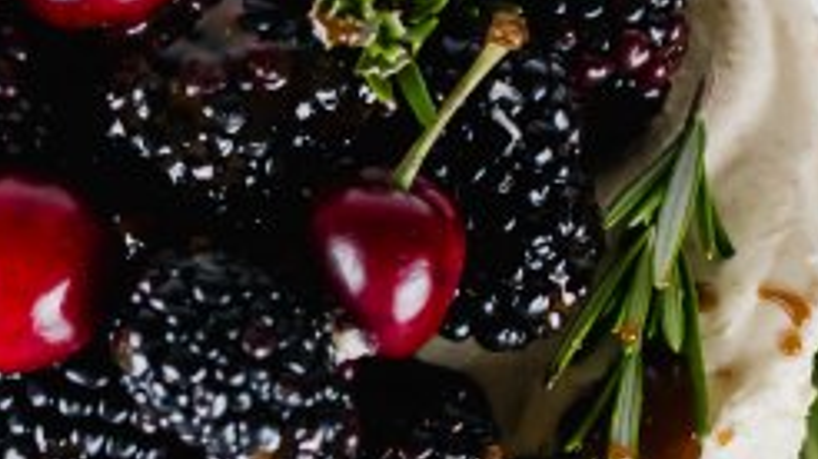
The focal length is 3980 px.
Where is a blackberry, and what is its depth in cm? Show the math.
Pixel: (517, 197)
Edges: (507, 58), (527, 344)
Size in the image = sqrt((527 - 507)^2 + (344 - 58)^2) = 287 px
Real size: about 3.1 cm
Distance = focal length * real size / size in the image = 3980 * 3.1 / 287 = 43.0 cm
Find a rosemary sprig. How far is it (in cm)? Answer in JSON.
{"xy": [610, 407], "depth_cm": 44.7}
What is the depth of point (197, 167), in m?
0.42
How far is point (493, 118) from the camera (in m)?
0.43
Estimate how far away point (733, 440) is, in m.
0.46
